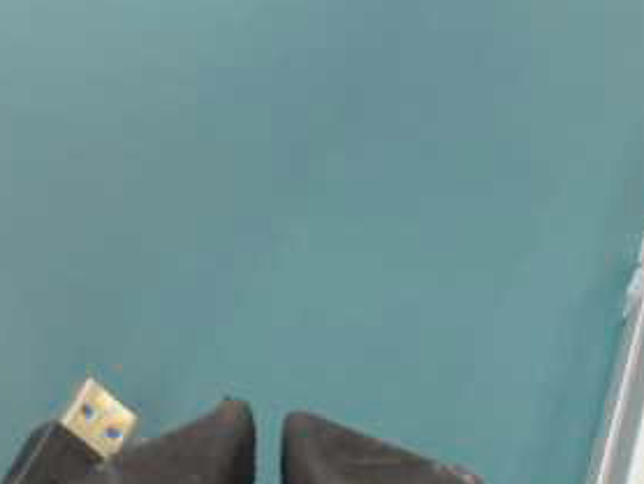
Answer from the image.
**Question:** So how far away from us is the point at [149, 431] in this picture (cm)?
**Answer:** 26.7 cm

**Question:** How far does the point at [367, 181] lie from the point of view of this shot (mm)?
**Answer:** 329 mm

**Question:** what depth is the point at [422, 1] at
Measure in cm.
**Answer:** 38.1 cm

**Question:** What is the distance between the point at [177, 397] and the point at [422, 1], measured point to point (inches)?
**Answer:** 5.8 in

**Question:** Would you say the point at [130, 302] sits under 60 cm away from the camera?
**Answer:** Yes

